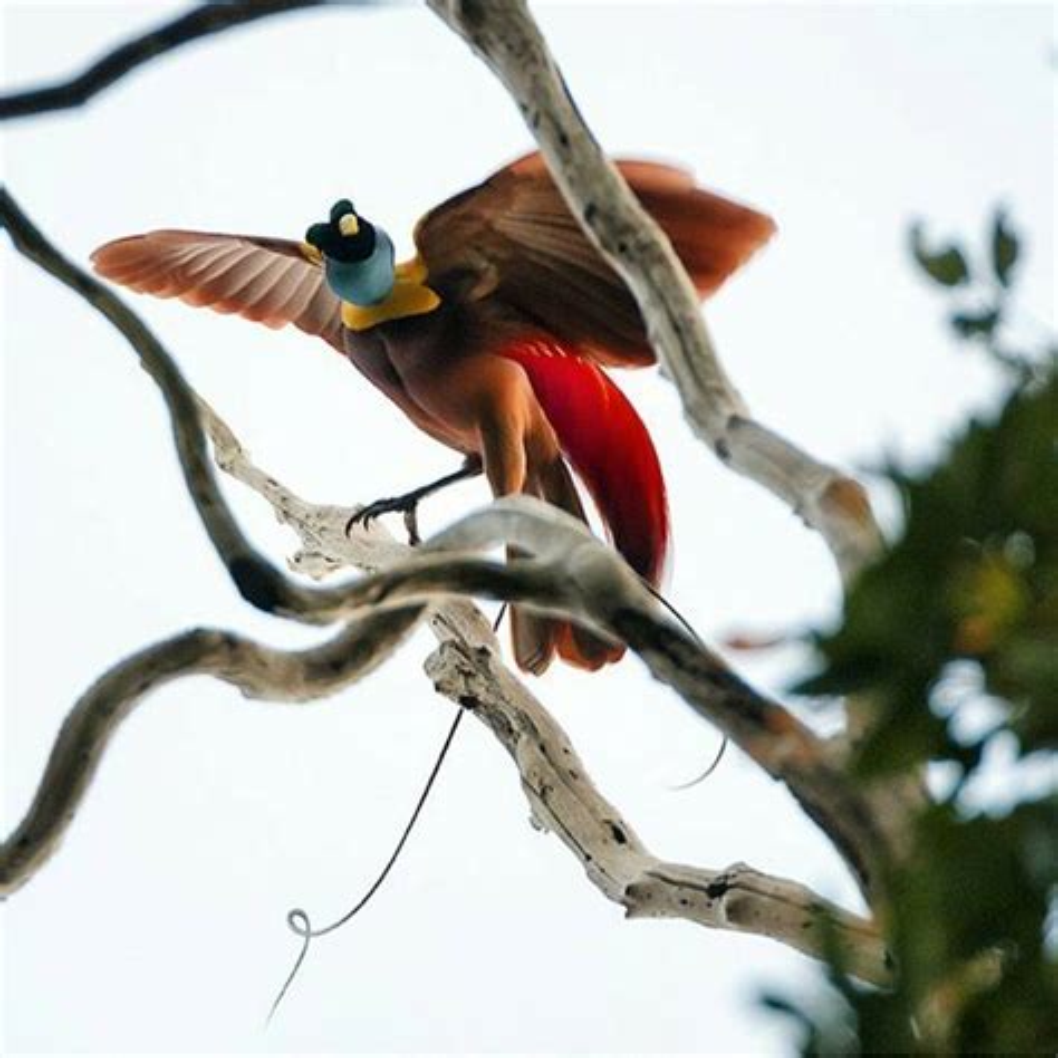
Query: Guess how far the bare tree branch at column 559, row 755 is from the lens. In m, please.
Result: The depth is 1.257 metres.
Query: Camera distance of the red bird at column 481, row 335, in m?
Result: 1.380 metres from the camera.
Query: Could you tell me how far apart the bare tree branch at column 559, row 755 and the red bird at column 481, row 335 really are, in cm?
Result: Just about 21.7 centimetres.
